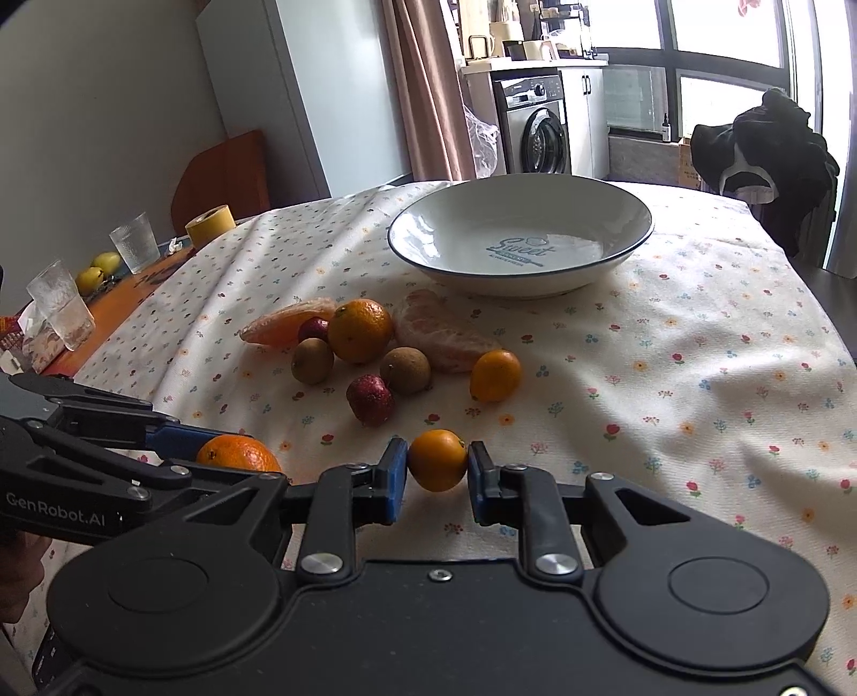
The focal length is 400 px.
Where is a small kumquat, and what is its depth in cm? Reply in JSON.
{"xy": [438, 461], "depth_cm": 12.9}
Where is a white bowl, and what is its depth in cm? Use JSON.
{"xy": [632, 214], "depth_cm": 27.3}
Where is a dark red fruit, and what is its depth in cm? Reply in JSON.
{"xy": [314, 328], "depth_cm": 24.9}
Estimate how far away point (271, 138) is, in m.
0.983
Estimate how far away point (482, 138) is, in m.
1.334
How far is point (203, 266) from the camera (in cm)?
45.3
